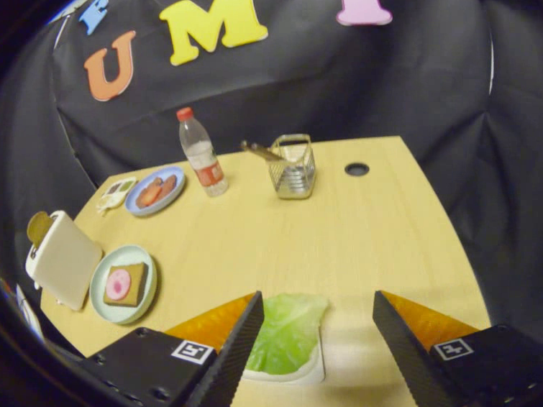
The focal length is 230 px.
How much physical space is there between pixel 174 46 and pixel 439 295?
101.6 cm

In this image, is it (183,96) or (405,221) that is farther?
(183,96)

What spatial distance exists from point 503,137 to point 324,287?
728 mm

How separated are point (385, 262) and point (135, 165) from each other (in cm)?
104.8

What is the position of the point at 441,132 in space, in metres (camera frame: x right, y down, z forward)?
(0.575, -0.283, 0.602)

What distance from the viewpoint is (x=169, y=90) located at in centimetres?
68.3

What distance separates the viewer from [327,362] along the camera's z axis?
20.8cm

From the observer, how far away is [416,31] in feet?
1.27

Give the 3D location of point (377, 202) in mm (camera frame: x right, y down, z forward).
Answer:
(191, -1, 391)

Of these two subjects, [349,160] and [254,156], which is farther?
[254,156]

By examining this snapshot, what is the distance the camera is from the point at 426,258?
10.81 inches

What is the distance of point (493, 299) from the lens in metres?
0.48

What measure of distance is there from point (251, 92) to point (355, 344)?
0.77 meters

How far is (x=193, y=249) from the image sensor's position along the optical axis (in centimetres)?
42.3

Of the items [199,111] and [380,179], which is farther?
[199,111]

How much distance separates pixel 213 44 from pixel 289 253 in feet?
2.41

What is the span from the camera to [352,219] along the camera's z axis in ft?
1.24

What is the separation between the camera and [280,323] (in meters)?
0.26

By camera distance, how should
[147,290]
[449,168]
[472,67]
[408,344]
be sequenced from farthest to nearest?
[449,168] → [472,67] → [147,290] → [408,344]

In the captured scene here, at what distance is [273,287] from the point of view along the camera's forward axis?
0.32 meters

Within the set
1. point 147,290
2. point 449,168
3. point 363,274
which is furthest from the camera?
point 449,168

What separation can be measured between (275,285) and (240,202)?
236 mm

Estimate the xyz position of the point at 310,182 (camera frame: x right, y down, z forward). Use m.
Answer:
(0.077, -0.049, 0.457)
